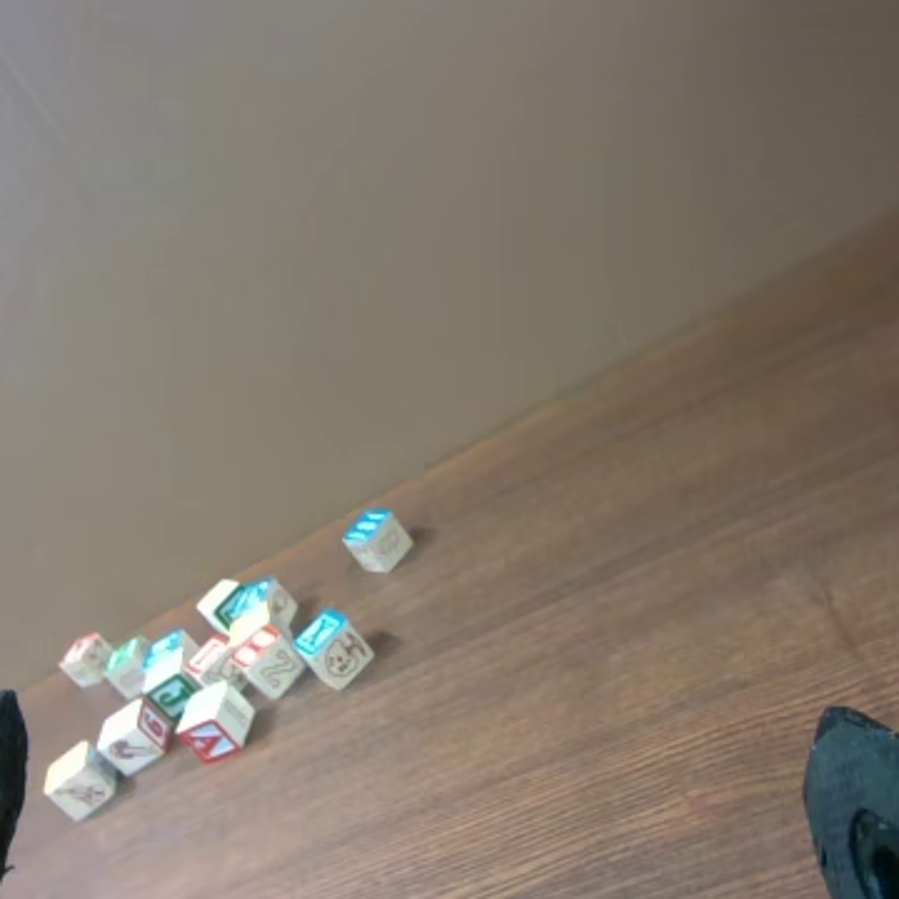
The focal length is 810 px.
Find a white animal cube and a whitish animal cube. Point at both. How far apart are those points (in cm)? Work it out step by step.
White animal cube: at (83, 777), depth ≈ 50.5 cm
Whitish animal cube: at (216, 722), depth ≈ 46.5 cm
Difference across the image ≈ 10.6 cm
Depth difference = 50.5 - 46.5 = 4.0 cm
Total distance = √(difference across the image² + depth difference²) = √(10.6² + 4.0²) = 11.3 cm
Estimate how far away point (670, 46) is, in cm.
51.9
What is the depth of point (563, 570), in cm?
43.7
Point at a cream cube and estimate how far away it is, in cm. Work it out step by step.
Pixel: (133, 740)
Edges: (109, 761), (159, 712)
Size in pixels = √((159 - 109)² + (761 - 712)²) = 70 px
True size ≈ 4.2 cm
Distance from the camera = focal length · true size / size in pixels = 810 · 4.2 / 70 = 48.6 cm
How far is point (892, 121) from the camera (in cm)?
53.5
